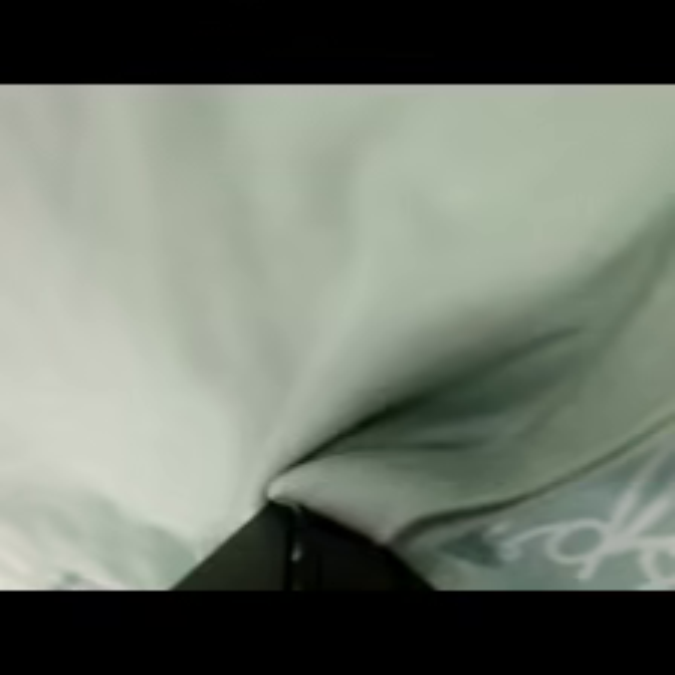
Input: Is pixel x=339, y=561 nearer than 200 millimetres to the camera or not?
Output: yes
